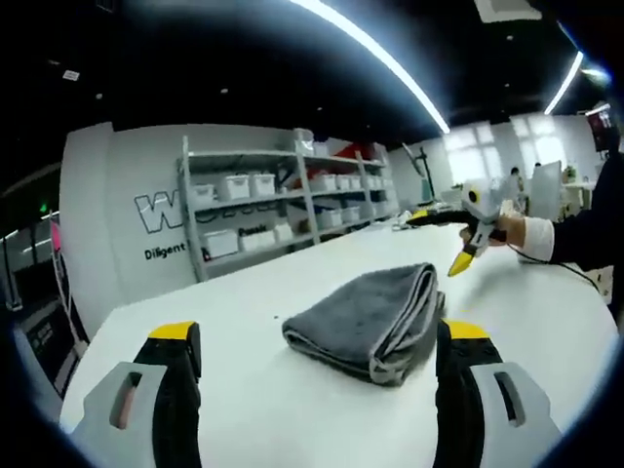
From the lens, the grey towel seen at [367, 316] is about 0.24 meters away.
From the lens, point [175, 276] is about 1.97 meters away.
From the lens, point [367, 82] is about 2.53 meters away.
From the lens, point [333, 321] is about 0.24 meters away.
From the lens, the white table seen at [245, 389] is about 0.18 meters away.
